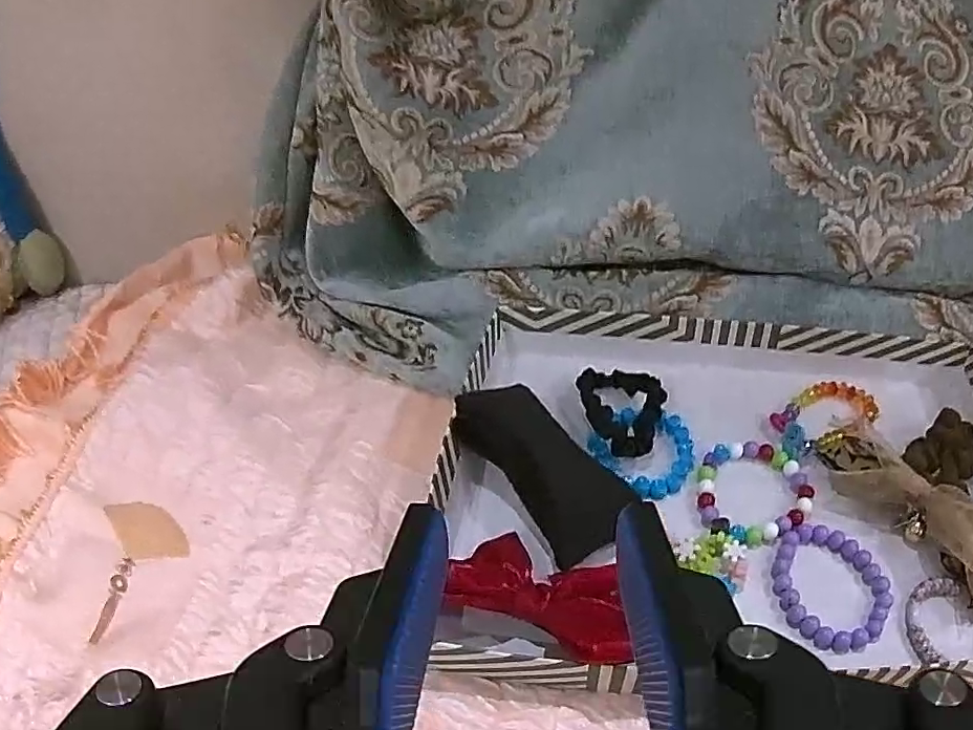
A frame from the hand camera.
Looking at the picture, what's the actual width of the black scrunchie located at (629, 439)? Report lengths in mm. Just the number.
43

checking depth order, the black scrunchie located at (629, 439) or the tray nearer the camera?
black scrunchie

